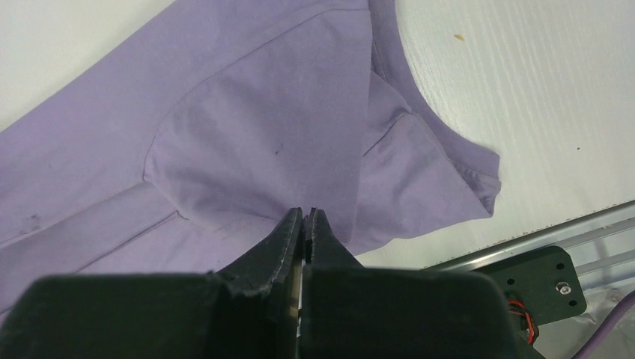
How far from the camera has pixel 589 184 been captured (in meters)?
0.251

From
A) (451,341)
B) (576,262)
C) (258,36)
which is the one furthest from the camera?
(576,262)

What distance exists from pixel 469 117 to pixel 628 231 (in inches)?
6.46

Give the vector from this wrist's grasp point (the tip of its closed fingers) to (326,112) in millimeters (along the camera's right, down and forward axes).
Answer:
(15, -69, 101)

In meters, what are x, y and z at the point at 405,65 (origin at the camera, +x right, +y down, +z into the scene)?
(0.068, -0.084, 0.239)

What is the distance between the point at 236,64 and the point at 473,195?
0.710 feet

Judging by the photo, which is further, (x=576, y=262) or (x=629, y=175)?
(x=576, y=262)

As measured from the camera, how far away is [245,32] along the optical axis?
24.6cm

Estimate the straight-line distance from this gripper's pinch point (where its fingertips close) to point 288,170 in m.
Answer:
0.124

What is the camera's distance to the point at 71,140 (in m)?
0.293

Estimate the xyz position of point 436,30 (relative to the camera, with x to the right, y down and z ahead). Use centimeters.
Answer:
(8.8, -10.6, 23.0)

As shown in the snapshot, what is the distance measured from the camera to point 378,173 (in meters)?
0.266

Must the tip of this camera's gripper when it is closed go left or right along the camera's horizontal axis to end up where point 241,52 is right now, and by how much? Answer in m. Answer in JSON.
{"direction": "left", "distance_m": 0.051}

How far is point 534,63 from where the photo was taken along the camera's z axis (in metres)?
0.229

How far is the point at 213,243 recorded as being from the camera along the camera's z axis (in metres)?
0.310

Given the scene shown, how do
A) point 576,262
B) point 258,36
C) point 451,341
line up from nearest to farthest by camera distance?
point 451,341, point 258,36, point 576,262

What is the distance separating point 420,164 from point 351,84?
0.276 feet

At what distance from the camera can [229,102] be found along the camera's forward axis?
0.853 feet

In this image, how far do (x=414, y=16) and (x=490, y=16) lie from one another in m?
0.052

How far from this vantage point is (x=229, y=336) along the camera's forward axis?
0.143 ft

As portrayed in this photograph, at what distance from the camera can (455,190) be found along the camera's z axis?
10.21 inches

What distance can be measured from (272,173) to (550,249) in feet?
0.799

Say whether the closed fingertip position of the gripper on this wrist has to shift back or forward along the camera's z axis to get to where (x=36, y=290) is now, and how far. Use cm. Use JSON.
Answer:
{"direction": "back", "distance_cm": 11.5}

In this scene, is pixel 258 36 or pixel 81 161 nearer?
pixel 258 36

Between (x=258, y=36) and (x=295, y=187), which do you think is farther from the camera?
(x=295, y=187)

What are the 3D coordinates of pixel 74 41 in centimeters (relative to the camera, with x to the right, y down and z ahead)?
(-19.9, -11.3, 26.4)

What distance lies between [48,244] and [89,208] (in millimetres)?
76
